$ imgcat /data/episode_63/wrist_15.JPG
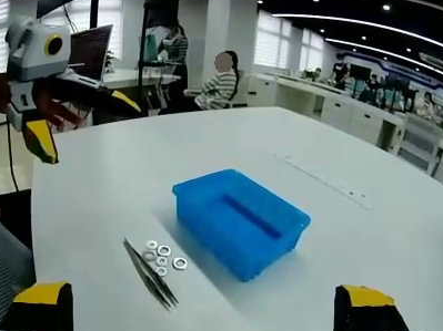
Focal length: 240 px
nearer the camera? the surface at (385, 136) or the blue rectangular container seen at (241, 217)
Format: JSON {"estimate": "blue rectangular container seen at (241, 217)"}
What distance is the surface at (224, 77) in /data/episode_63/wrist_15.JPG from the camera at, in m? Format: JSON {"estimate_m": 2.09}
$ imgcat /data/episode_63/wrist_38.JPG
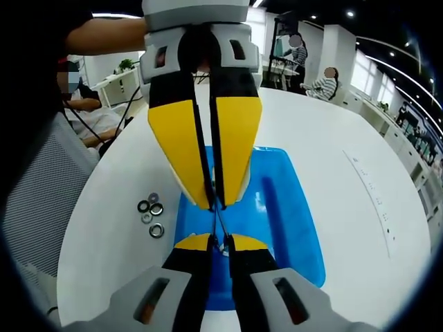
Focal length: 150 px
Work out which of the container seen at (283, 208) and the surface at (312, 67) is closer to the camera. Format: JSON {"estimate": "container seen at (283, 208)"}
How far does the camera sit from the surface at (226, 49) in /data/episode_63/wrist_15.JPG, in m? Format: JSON {"estimate_m": 3.86}
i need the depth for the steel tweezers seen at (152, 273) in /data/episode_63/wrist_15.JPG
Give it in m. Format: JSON {"estimate_m": 0.25}
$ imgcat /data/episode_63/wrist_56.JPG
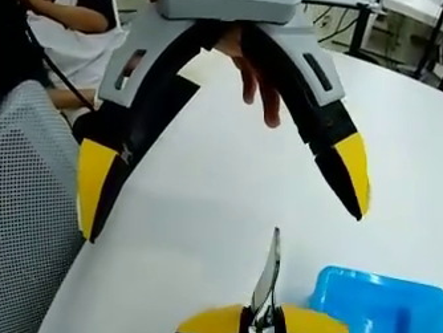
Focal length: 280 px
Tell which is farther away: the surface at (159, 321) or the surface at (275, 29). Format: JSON {"estimate": "surface at (159, 321)"}
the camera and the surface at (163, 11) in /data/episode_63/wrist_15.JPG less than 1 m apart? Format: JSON {"estimate": false}
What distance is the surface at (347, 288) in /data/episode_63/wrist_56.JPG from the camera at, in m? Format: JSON {"estimate_m": 0.20}
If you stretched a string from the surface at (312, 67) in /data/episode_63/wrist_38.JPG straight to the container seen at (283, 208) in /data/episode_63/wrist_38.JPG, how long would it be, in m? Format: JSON {"estimate_m": 4.52}
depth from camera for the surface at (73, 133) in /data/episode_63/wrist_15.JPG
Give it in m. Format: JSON {"estimate_m": 0.64}
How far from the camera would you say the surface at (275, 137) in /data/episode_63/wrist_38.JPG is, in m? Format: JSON {"estimate_m": 0.29}
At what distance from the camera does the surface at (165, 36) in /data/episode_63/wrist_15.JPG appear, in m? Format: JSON {"estimate_m": 1.84}
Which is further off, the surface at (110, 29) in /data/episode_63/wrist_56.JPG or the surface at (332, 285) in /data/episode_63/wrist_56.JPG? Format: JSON {"estimate": "surface at (110, 29) in /data/episode_63/wrist_56.JPG"}
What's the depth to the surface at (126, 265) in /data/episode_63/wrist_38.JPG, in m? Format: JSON {"estimate_m": 0.11}
